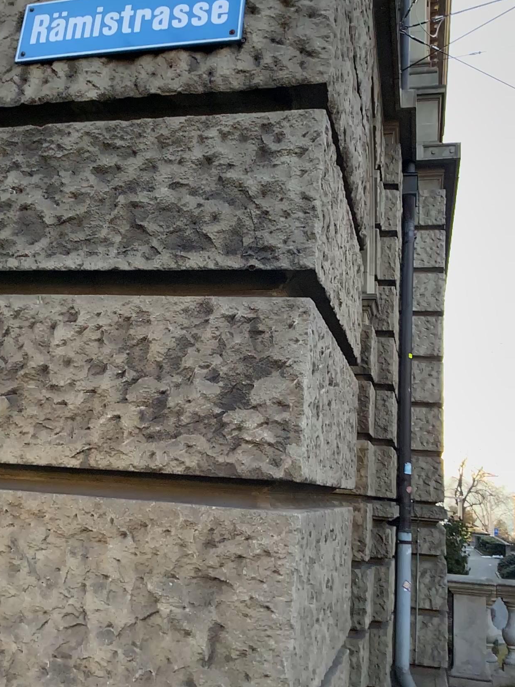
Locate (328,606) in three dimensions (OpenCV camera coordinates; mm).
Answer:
(207, 765, 1954)

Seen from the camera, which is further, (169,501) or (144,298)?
(144,298)

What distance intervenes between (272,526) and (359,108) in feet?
3.52

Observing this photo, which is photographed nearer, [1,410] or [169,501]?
[169,501]

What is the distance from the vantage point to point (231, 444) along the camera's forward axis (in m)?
1.54

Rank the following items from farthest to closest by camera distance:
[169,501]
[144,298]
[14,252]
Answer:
[14,252]
[144,298]
[169,501]

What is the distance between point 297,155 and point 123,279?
1.90 feet

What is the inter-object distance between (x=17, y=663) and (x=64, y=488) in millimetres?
395

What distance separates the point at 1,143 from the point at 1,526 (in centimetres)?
108

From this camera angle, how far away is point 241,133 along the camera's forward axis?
1.73 metres

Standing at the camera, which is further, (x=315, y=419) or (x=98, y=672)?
(x=315, y=419)

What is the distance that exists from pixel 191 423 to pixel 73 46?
3.81ft

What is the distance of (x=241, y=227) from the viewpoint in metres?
1.68

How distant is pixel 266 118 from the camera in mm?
1720

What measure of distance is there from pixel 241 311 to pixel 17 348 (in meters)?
0.62

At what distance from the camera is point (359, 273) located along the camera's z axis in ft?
5.69

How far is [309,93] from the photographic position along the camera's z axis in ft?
5.63

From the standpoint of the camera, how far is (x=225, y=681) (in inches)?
56.5

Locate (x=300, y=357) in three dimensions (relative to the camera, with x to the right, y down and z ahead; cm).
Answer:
(11, 4, 164)

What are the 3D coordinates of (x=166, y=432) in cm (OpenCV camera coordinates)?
(-22, 21, 159)

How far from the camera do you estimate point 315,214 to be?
66.0 inches

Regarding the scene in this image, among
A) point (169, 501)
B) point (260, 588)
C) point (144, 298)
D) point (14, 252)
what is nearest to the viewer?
point (260, 588)

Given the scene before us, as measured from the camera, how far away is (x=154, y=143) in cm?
179
